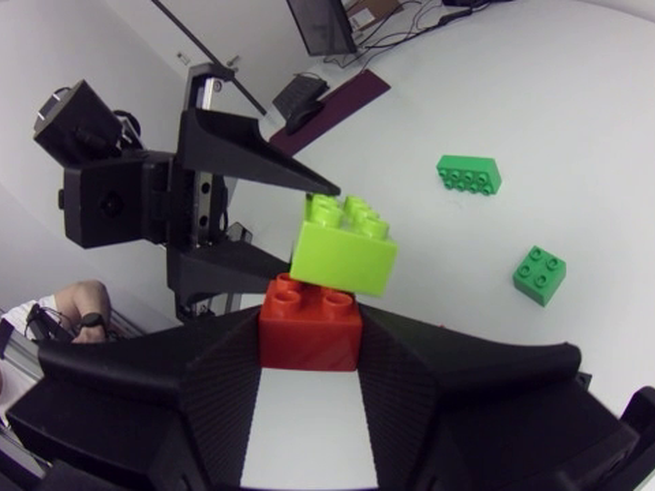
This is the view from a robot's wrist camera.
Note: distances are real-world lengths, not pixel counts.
Q: distance between point (x=169, y=377) and point (x=210, y=139)? No need to be exact.

approx. 0.12 m

What distance separates point (x=519, y=74) from the camera? No need to be exact.

approx. 0.35 m

Check: point (x=392, y=205) nearer than 0.79 m to camera? Return a boolean.

true

Of point (x=266, y=461) and point (x=210, y=139), which one is farther from the camera?

point (x=266, y=461)

Camera-to-point (x=295, y=338) range? No need to be exact.

approx. 0.09 m

Between point (x=519, y=74) and point (x=295, y=338), what's the distance? No need to be exact.

approx. 0.48 m

How much distance separates the camera from point (x=169, y=377)? No need to be exact.

approx. 0.04 m

